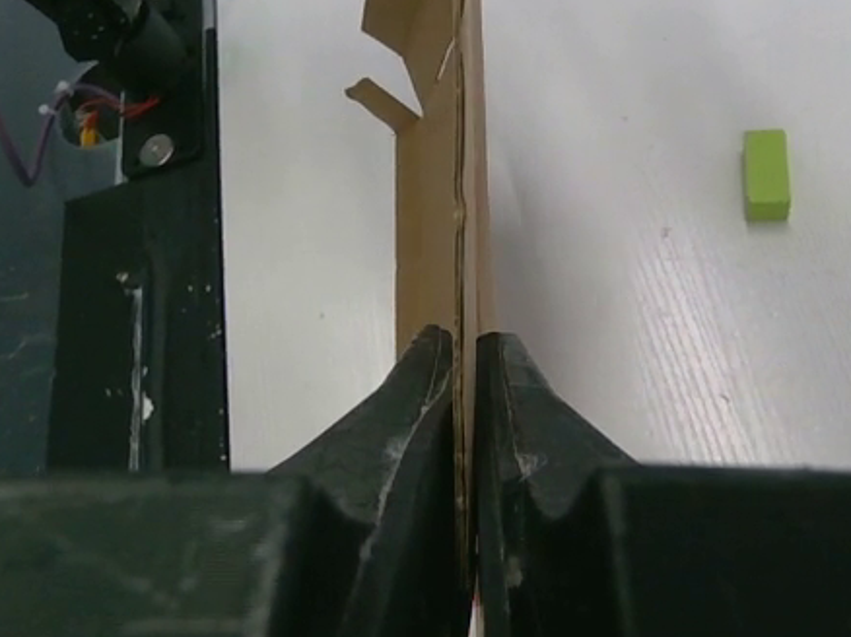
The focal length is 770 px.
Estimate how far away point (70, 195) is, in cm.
61.4
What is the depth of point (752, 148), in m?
0.46
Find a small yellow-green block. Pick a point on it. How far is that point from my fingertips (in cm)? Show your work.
Where the fingertips would meet: pixel (469, 347), depth ≈ 14.9 cm
Small yellow-green block: pixel (766, 162), depth ≈ 45.2 cm
Forward = object depth − fingertip depth = 45.2 − 14.9 = 30.3 cm
Right of the fingertips ≈ 17.1 cm
Down from the fingertips ≈ -7.2 cm
Distance = √(forward² + right² + down²) = √(30.3² + 17.1² + (-7.2)²) = 35.5 cm
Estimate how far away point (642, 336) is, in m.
0.45
